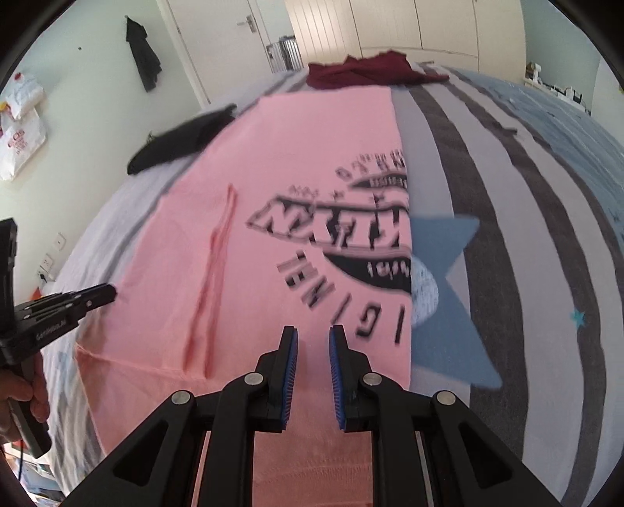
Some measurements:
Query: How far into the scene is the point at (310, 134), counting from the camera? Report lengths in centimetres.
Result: It's 28.2 centimetres away.
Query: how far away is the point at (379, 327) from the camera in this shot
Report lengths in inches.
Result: The depth is 4.9 inches.
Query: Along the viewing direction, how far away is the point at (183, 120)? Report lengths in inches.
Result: 68.0 inches.
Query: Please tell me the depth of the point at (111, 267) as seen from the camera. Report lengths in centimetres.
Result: Approximately 24.4 centimetres.
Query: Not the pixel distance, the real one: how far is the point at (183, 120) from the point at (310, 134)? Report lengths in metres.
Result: The distance is about 2.280 metres.
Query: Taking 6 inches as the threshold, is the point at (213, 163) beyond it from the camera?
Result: Yes.
